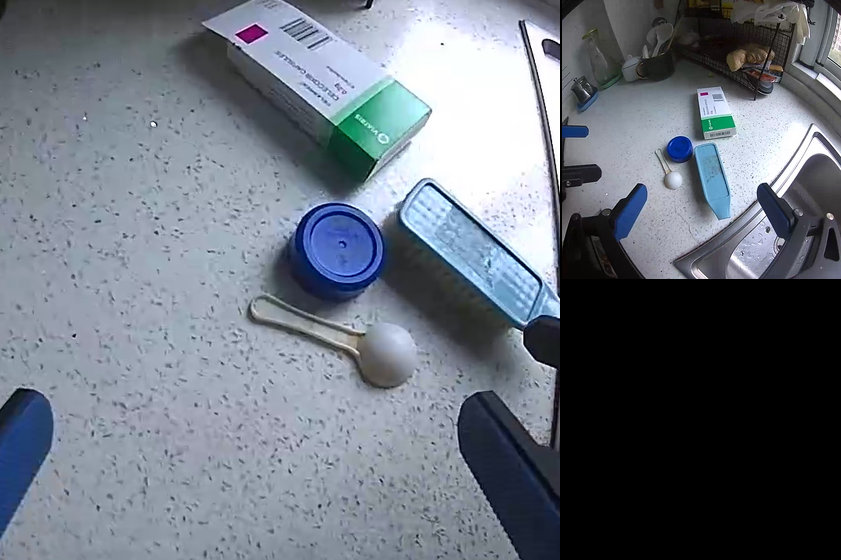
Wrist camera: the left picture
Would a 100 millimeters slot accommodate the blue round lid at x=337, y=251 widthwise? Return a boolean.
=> true
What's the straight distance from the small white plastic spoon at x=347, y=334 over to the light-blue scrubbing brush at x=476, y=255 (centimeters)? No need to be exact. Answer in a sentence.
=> Measured in 3D, the distance from the small white plastic spoon at x=347, y=334 to the light-blue scrubbing brush at x=476, y=255 is 8 centimeters.
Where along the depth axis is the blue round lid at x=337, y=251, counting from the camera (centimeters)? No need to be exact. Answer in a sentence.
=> The depth of the blue round lid at x=337, y=251 is 22 centimeters.
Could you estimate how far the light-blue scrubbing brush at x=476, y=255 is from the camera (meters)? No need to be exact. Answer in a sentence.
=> Measured from the camera, the light-blue scrubbing brush at x=476, y=255 is 0.22 meters away.
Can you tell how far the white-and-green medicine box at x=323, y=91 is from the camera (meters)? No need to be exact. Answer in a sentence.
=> Seen from the camera, the white-and-green medicine box at x=323, y=91 lies at a depth of 0.24 meters.
